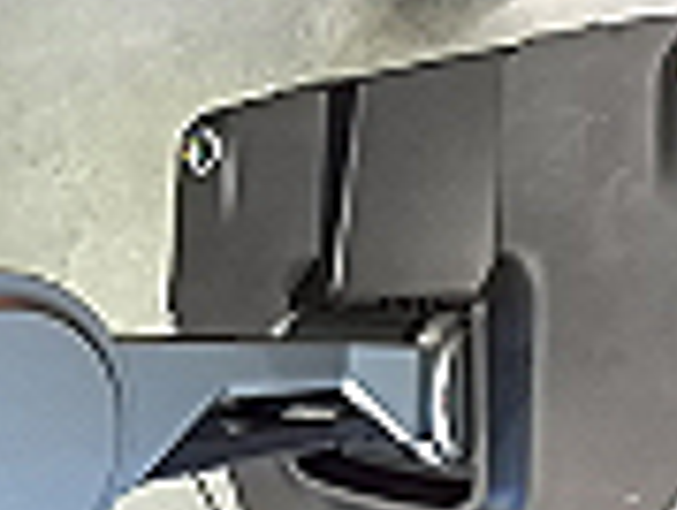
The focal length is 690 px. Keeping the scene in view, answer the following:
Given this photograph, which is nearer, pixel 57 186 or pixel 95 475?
pixel 95 475

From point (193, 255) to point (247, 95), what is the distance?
0.408 meters

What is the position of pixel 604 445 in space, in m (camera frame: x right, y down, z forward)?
(0.198, 0.142, 0.507)

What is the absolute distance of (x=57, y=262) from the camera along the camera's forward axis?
1.465m

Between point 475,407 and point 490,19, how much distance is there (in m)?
0.542

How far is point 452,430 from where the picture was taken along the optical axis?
1.706ft

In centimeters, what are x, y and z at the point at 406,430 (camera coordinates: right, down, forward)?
(4.9, 12.6, 49.0)

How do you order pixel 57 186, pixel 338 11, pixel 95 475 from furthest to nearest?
pixel 57 186 → pixel 338 11 → pixel 95 475

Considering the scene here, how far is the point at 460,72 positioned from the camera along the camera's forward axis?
0.682 m

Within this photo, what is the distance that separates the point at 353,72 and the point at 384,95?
0.282 metres

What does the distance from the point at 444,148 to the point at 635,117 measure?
0.186 meters

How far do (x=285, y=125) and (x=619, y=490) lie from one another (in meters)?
0.477

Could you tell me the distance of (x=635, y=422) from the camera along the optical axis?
49.9 centimetres

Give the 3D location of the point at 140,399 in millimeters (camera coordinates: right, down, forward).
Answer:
(-89, 65, 305)

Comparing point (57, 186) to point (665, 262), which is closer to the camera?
point (665, 262)

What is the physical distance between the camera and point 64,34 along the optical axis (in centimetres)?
141.7

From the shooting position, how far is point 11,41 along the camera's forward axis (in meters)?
1.539

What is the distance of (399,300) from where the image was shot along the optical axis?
26.05 inches

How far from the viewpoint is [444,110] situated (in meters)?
0.680

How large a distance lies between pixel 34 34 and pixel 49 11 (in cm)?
7.2

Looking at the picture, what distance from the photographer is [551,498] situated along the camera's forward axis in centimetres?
52.4

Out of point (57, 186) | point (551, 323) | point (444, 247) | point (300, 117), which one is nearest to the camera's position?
point (551, 323)
